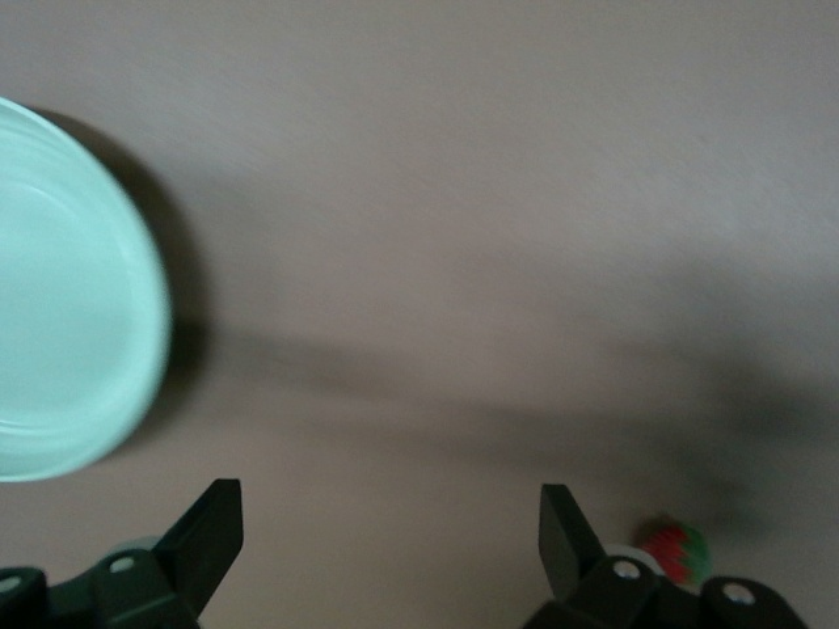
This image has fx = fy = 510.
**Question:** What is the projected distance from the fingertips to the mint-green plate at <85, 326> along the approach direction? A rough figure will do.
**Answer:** 0.11 m.

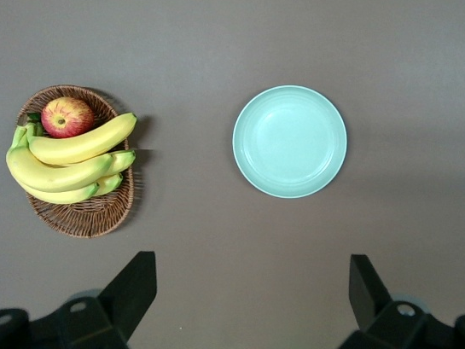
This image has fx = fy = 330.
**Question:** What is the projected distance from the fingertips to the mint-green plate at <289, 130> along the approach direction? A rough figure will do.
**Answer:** 0.44 m.

